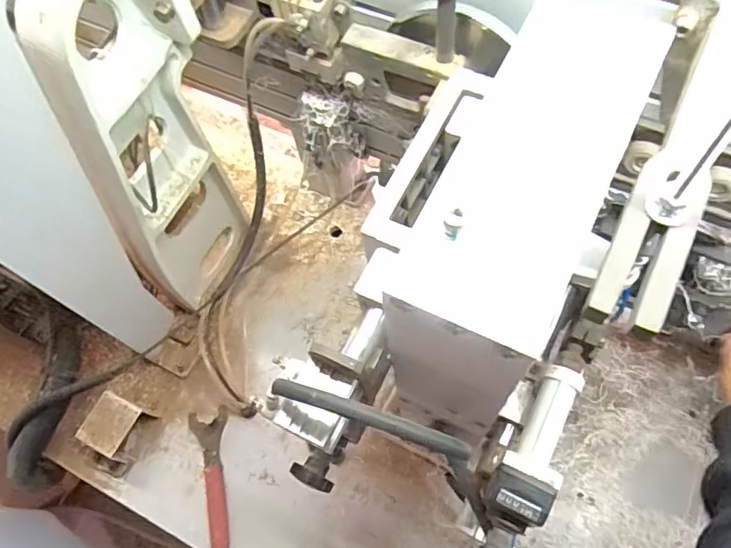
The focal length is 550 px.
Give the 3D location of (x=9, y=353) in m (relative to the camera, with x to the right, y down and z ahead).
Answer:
(-0.619, 0.139, 0.967)

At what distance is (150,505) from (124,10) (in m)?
0.677

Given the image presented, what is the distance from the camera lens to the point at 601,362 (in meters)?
0.871

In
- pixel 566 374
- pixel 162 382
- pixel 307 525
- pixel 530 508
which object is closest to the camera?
pixel 530 508

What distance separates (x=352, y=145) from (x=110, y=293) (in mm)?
423

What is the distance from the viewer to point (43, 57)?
1.814 ft

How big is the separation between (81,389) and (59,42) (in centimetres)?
54.5

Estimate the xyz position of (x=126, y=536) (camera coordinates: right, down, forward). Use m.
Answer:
(-0.573, 0.630, 1.302)

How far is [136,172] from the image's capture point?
0.707 metres

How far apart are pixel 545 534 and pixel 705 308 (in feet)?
1.269

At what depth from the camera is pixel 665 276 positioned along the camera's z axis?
0.321m

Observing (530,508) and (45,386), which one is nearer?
(530,508)

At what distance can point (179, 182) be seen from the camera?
76.7 centimetres

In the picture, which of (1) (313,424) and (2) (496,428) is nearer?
(1) (313,424)

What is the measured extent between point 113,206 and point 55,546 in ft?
2.773

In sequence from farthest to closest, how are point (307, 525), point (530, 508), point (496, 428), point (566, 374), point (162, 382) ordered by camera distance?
1. point (162, 382)
2. point (307, 525)
3. point (496, 428)
4. point (566, 374)
5. point (530, 508)

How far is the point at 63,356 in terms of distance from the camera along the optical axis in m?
0.891

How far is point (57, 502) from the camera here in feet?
4.145

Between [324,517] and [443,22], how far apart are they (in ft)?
2.212

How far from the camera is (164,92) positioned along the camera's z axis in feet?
2.239

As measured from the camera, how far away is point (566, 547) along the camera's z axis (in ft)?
2.489

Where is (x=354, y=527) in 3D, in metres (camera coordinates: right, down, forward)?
(-0.017, 0.375, 0.797)

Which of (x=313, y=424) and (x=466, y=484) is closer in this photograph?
(x=313, y=424)
